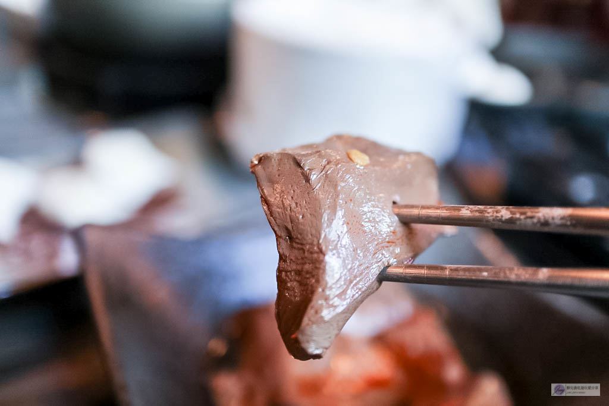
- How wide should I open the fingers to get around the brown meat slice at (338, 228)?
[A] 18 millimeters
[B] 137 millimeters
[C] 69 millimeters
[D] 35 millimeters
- [D] 35 millimeters
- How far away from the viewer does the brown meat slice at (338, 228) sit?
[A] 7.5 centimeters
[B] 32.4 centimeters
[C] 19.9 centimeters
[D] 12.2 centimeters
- [D] 12.2 centimeters
